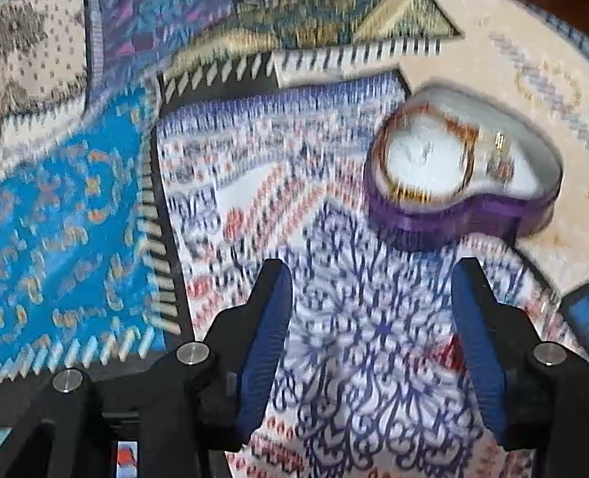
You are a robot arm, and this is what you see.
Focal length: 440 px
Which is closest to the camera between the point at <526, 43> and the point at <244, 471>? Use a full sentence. Between the point at <526, 43> and the point at <244, 471>, the lens is nearest to the point at <244, 471>.
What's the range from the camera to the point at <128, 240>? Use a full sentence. The point at <128, 240> has a depth from the camera of 23.2 cm.
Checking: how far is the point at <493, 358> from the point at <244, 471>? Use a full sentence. The distance of the point at <493, 358> from the point at <244, 471> is about 13.2 cm.
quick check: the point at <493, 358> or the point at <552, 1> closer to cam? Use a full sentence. Between the point at <493, 358> and the point at <552, 1>, the one closer to the camera is the point at <493, 358>.
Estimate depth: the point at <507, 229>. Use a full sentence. Relative to the camera, the point at <507, 229> sits at a depth of 19.9 cm.
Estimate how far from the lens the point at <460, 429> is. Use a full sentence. Relative to the camera, the point at <460, 429> sits at a depth of 15.7 cm.
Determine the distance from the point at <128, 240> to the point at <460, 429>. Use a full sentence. The point at <128, 240> and the point at <460, 429> are 18.8 cm apart.
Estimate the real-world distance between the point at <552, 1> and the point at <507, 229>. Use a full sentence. Between the point at <552, 1> and the point at <507, 229>, the distance is 164.9 cm.
